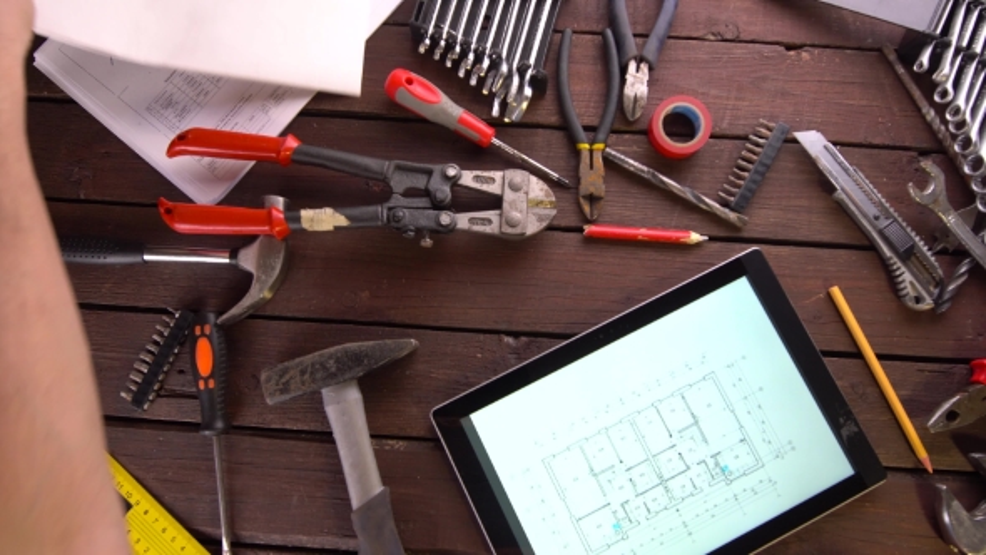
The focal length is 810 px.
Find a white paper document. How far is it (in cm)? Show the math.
Pixel: (169, 111)
Edges: (35, 64), (276, 134)
Size in the image = √((276 - 35)² + (134 - 64)²) = 251 px
Real size ≈ 21.0 cm
Depth = focal length · real size / size in the image = 810 · 21.0 / 251 = 67.8 cm
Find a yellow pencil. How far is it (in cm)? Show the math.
Pixel: (879, 376)
Edges: (833, 288), (930, 472)
Size in the image = √((930 - 833)² + (472 - 288)²) = 208 px
Real size ≈ 17.0 cm
Depth = focal length · real size / size in the image = 810 · 17.0 / 208 = 66.2 cm
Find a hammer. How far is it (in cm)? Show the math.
Pixel: (241, 258)
Edges: (62, 248), (284, 269)
Size in the image = √((284 - 62)² + (269 - 248)²) = 223 px
Real size ≈ 17.9 cm
Depth = focal length · real size / size in the image = 810 · 17.9 / 223 = 65.0 cm
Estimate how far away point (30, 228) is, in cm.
44.7
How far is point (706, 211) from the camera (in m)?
0.68
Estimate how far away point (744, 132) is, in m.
0.69
